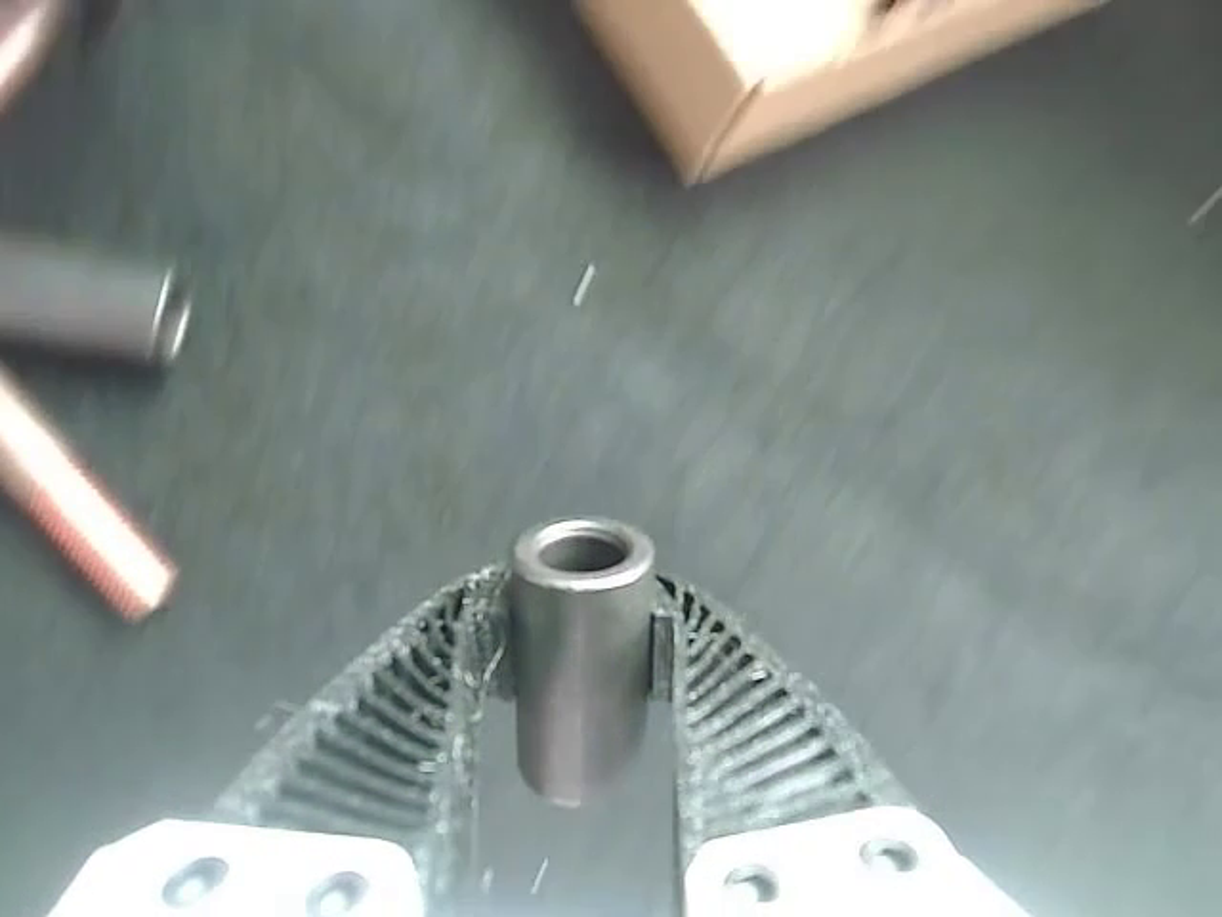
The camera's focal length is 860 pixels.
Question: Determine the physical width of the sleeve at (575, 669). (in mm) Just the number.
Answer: 20

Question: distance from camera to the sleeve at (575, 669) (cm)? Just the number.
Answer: 11.7

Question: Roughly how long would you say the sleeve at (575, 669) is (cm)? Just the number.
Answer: 4.2

